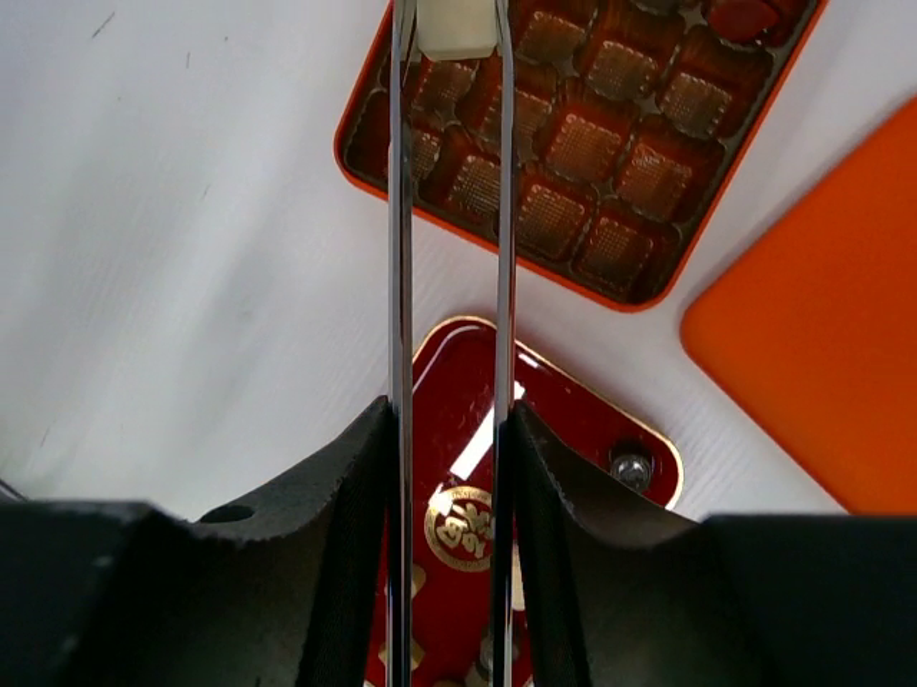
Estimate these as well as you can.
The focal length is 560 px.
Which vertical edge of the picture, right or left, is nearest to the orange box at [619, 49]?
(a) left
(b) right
(b)
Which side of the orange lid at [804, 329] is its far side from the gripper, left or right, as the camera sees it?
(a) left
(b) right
(b)
